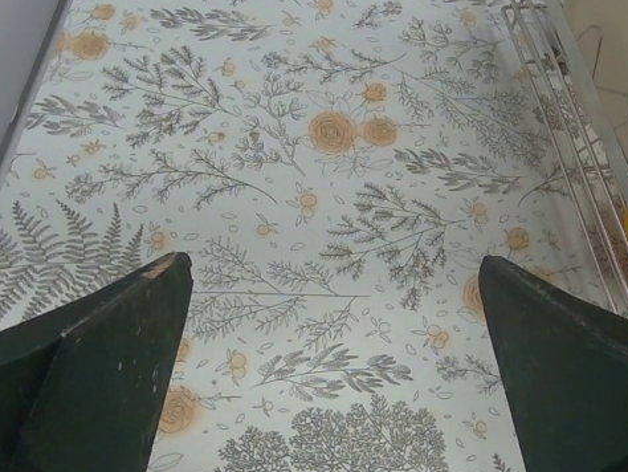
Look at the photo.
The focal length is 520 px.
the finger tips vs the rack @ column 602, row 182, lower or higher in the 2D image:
Lower.
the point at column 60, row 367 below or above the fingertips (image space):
Below.
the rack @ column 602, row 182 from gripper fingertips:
35 centimeters.
